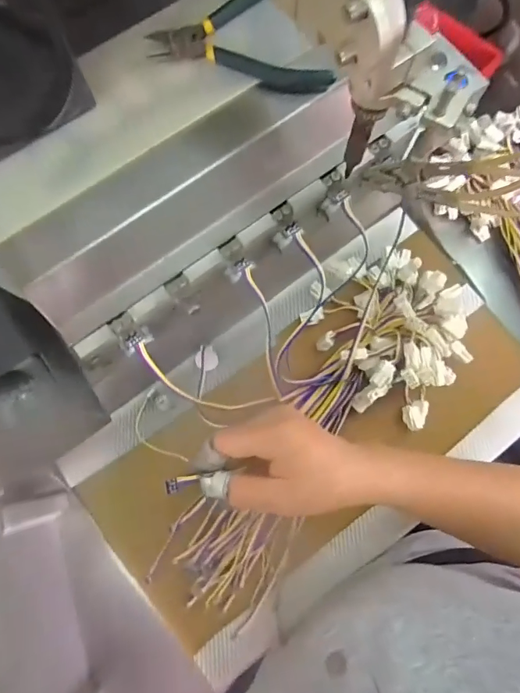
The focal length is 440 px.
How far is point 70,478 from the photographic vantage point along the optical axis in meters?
0.424

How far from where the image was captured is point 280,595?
418 mm

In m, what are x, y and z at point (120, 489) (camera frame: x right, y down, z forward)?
(-0.139, 0.143, 0.440)

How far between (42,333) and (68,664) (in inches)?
12.70

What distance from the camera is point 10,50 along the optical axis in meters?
0.252

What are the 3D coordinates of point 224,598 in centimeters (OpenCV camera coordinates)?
(-3.3, 23.4, 40.9)

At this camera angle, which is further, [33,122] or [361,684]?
[33,122]

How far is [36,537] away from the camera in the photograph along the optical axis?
16.63 inches

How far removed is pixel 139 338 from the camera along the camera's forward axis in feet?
0.978

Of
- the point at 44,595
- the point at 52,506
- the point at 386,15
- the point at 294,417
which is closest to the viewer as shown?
the point at 386,15

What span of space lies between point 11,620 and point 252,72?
45.6 cm

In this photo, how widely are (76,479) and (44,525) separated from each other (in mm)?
69

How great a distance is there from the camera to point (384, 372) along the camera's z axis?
15.82 inches

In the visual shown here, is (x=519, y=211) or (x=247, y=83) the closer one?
(x=247, y=83)

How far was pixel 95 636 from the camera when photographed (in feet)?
1.553

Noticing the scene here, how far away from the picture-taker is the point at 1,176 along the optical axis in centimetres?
28.4

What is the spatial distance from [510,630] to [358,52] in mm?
273

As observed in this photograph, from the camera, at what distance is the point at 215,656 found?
15.79 inches

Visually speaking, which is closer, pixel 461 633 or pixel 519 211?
pixel 461 633

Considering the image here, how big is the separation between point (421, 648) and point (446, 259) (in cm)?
38.1

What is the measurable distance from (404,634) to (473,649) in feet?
0.109

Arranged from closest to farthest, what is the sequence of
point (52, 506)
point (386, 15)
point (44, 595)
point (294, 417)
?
point (386, 15), point (294, 417), point (44, 595), point (52, 506)

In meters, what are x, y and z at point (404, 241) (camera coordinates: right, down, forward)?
(0.161, -0.118, 0.493)
